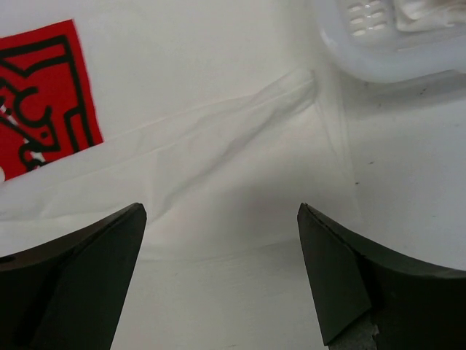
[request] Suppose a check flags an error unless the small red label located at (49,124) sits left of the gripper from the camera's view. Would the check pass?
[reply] Yes
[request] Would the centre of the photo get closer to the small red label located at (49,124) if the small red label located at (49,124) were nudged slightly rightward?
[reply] Yes
